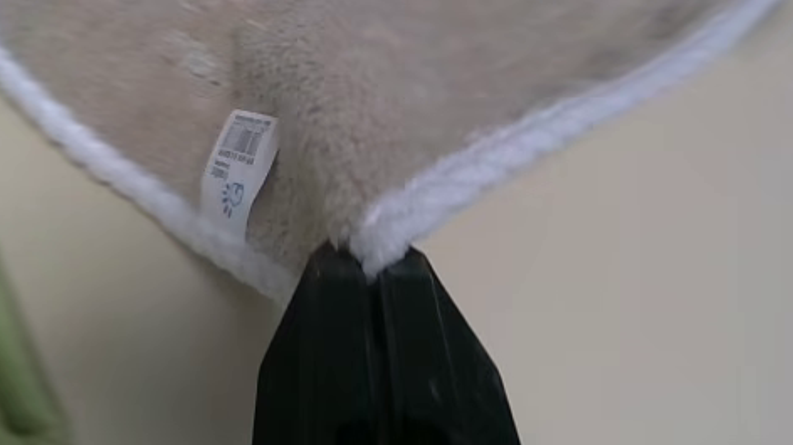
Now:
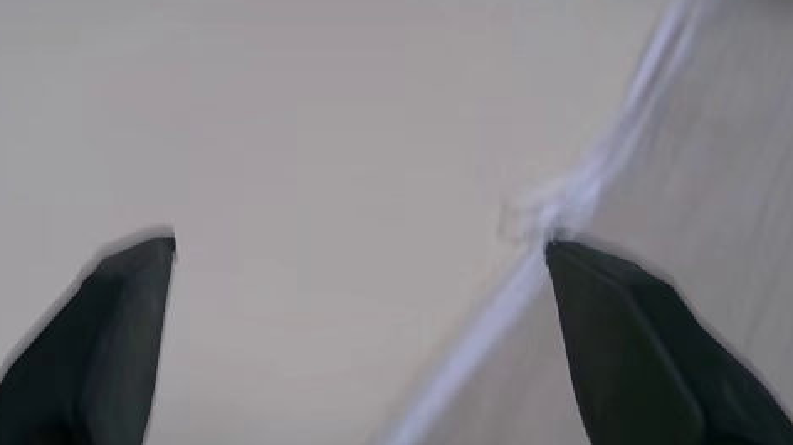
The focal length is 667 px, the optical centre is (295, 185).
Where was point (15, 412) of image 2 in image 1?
on the gripper
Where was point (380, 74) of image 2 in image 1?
out of view
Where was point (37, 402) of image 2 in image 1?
on the gripper
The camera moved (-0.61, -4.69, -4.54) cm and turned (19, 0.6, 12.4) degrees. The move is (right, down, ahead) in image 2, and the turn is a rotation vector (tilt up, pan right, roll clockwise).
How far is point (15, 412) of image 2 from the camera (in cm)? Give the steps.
Match in image 1: it moves with the camera, so can't triangulate
Depth ≈ 7.3 cm
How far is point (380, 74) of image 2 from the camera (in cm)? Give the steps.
Match in image 1: out of view, so can't triangulate
Depth ≈ 40.7 cm
